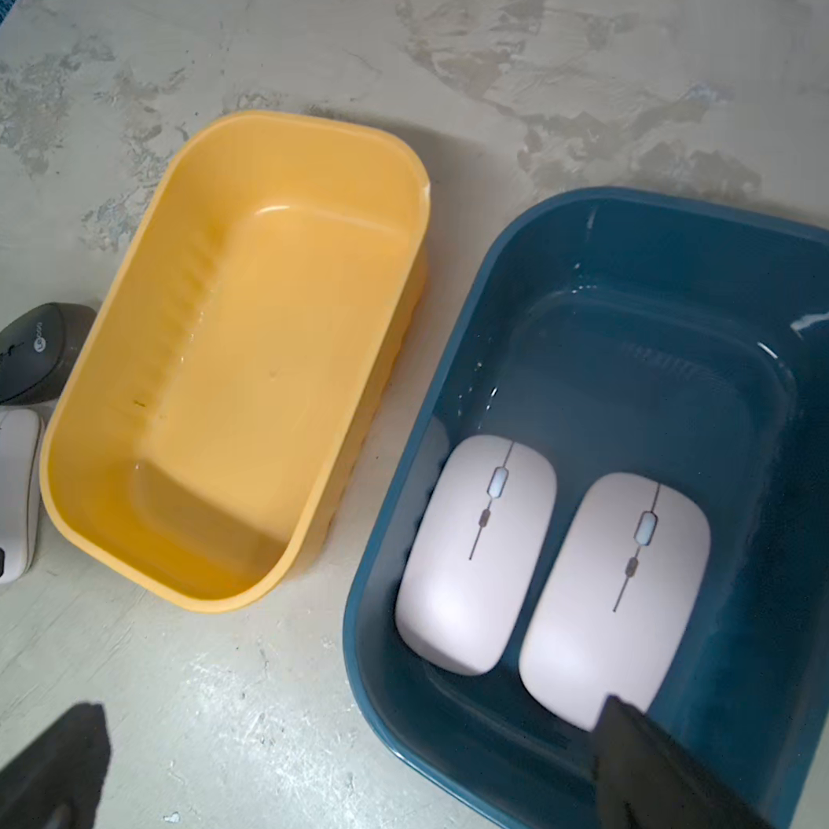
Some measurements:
Say someone nudges the yellow bin near (255, 345) straight away from the middle of the picture. Would it slide right or left? Left
If one arm comes in from the left edge of the photo and another from the right, which arm is nearer to the yellow bin near (255, 345), right or left? Left
